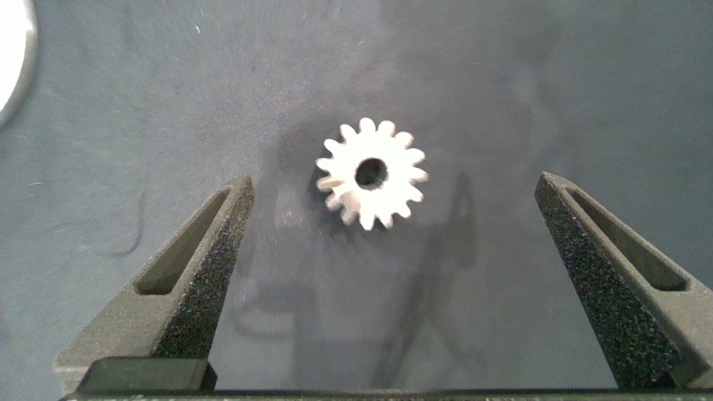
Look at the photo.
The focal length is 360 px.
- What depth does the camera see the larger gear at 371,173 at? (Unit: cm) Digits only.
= 17.7
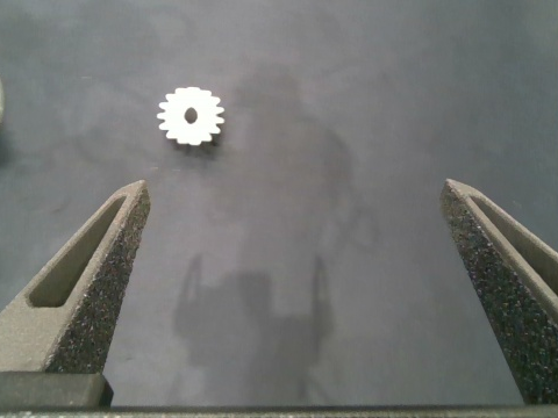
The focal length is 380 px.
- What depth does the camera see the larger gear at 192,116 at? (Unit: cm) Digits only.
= 32.2
